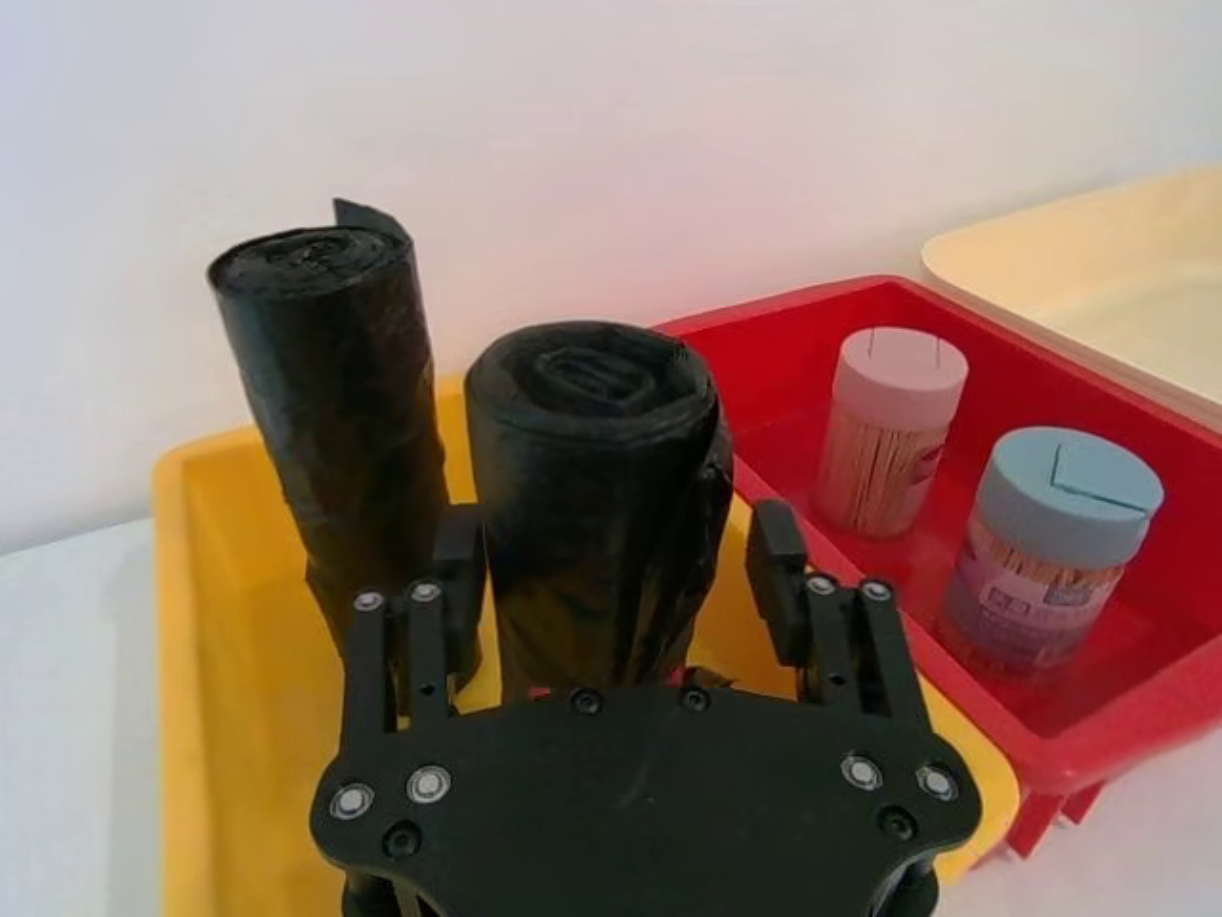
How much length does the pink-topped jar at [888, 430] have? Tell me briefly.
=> Probably 0.101 m.
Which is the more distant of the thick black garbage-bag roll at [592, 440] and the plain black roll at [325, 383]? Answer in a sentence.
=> The plain black roll is more distant.
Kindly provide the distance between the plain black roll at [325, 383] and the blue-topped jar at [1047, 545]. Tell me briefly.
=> Just about 0.237 m.
